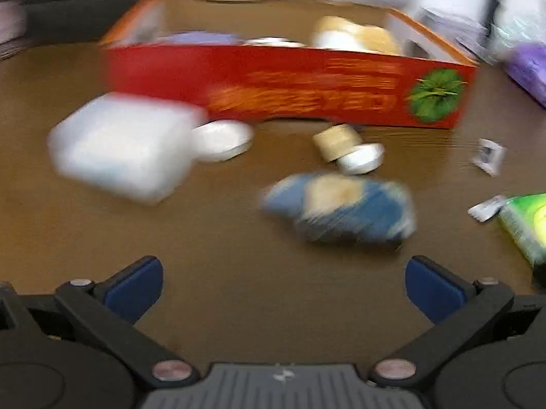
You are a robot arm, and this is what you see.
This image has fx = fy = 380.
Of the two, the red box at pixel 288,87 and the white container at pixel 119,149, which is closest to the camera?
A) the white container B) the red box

A

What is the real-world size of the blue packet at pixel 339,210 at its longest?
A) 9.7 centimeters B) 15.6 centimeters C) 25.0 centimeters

A

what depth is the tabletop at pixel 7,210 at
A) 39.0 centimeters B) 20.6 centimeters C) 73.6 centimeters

B

